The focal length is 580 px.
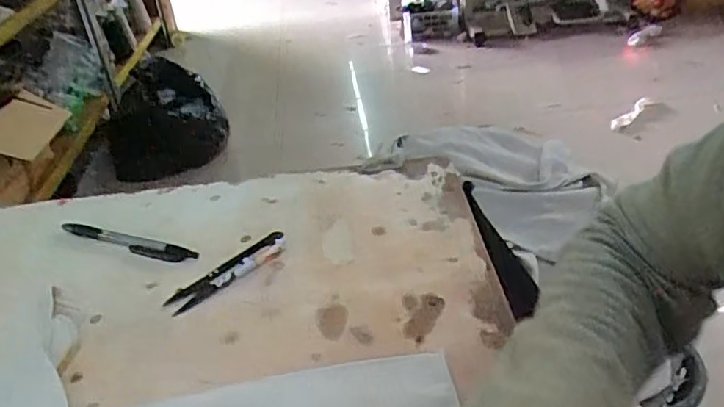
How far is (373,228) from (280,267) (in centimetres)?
8.4

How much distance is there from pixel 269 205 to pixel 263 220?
0.067 feet

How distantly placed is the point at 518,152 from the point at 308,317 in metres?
0.500

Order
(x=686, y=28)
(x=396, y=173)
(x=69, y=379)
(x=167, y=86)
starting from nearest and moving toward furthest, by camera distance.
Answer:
1. (x=69, y=379)
2. (x=396, y=173)
3. (x=167, y=86)
4. (x=686, y=28)

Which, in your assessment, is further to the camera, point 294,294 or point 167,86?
point 167,86

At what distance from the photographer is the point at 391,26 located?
2726mm

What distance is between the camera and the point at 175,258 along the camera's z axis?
471mm

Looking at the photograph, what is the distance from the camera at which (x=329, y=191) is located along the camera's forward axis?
1.745 ft

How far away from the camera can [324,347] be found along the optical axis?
383 mm

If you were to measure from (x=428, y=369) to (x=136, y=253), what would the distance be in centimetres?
26.1

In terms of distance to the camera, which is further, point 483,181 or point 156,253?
point 483,181

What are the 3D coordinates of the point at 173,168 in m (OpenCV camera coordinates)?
(-0.775, -0.144, 2.399)

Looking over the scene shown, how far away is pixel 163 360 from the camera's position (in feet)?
1.253

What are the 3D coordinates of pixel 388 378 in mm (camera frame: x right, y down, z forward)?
(16, 108, 358)

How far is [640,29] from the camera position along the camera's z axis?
7.713 ft

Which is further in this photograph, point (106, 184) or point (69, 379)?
point (106, 184)

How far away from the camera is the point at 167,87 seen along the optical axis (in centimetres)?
201.9

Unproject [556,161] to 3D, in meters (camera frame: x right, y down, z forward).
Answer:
(0.272, -0.059, 0.814)

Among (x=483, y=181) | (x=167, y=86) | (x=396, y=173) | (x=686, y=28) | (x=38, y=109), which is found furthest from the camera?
(x=686, y=28)

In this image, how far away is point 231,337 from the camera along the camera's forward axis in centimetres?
39.9

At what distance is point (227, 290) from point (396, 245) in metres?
0.134

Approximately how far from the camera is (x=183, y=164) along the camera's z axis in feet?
7.956

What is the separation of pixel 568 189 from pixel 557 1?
194.4 centimetres
